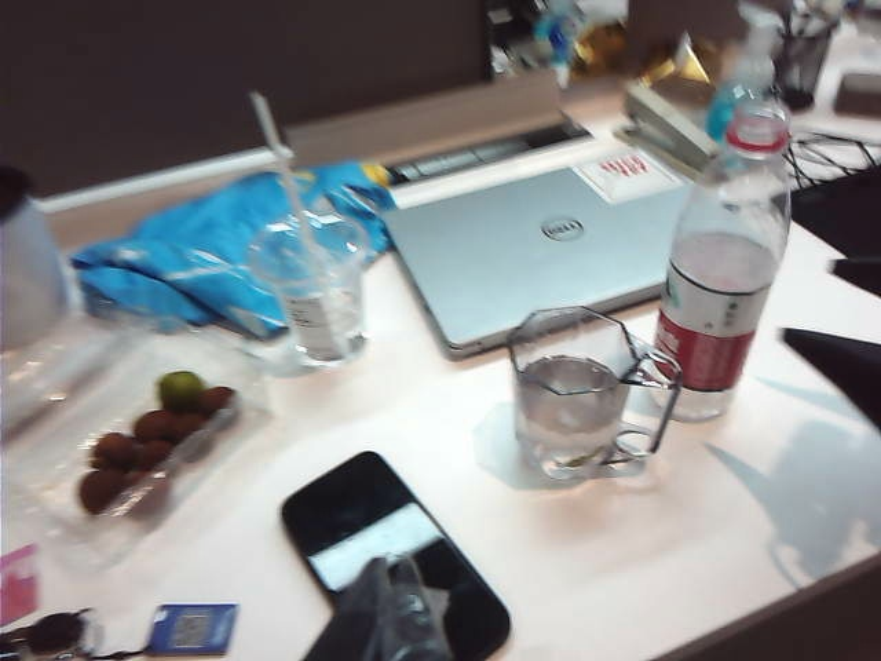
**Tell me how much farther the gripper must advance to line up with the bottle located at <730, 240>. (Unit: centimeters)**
Around 28.3 centimetres.

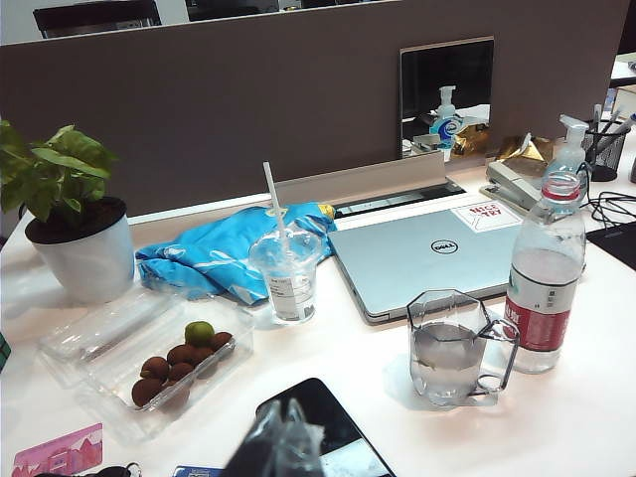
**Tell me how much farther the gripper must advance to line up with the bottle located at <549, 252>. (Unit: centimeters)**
Around 30.9 centimetres.

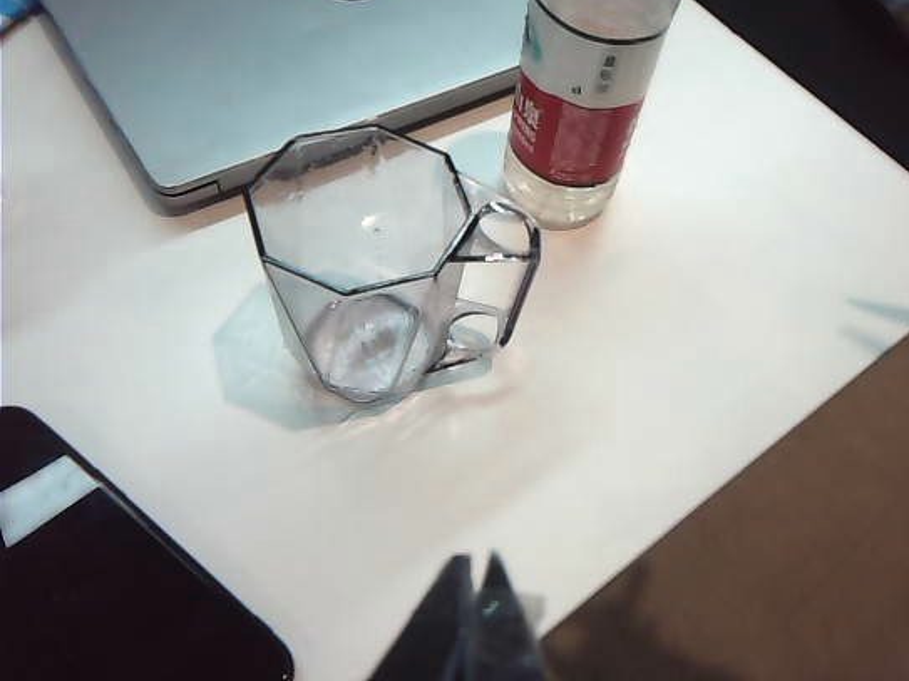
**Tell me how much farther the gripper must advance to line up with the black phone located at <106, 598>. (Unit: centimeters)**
Around 11.6 centimetres.

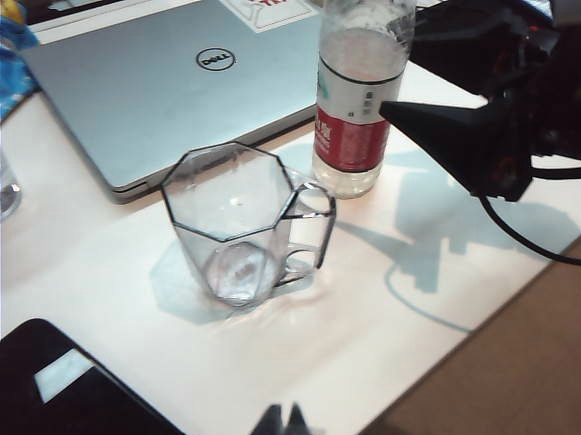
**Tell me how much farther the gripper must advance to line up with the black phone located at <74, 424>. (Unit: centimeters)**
Around 12.3 centimetres.

